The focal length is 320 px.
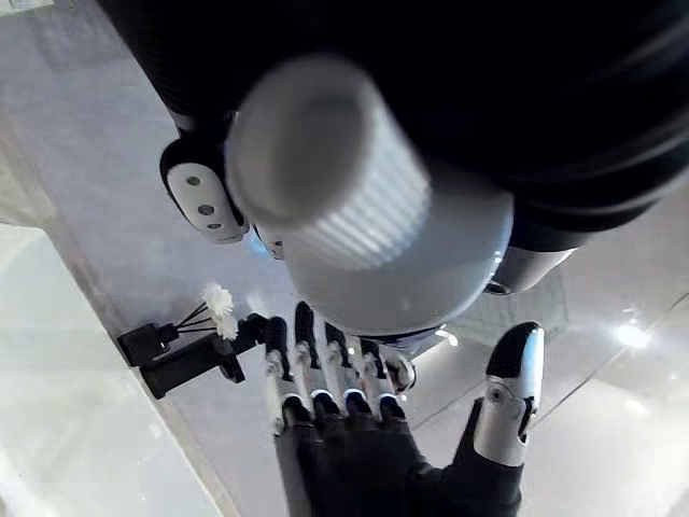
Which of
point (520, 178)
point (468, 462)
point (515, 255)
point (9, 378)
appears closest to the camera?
point (520, 178)

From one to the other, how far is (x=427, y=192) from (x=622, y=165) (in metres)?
0.03

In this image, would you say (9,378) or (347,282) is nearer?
(347,282)

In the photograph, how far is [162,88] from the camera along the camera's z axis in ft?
0.22

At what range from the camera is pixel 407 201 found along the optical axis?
64 millimetres

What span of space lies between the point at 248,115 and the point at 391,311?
0.171ft

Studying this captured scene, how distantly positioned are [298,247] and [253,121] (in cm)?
2.5

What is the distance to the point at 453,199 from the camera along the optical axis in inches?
2.63

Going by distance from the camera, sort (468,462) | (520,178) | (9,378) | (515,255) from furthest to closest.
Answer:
(9,378), (468,462), (515,255), (520,178)

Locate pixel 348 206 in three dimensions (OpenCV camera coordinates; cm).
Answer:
(-0.1, -1.1, 5.9)

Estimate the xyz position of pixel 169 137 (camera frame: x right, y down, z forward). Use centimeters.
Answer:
(-24.4, -17.3, 43.0)

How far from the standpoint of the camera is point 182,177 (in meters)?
0.09

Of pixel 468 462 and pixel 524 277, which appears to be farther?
pixel 468 462

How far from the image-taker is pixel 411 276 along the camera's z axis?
0.248ft

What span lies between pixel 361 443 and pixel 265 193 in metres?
0.14

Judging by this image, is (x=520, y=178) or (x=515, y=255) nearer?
(x=520, y=178)

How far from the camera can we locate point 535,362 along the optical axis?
165 mm

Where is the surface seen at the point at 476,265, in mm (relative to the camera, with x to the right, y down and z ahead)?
(27, -1, 72)

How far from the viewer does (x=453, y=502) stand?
0.15m

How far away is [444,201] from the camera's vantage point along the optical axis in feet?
0.22

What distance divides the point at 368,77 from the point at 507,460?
0.18m

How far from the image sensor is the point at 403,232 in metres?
0.07
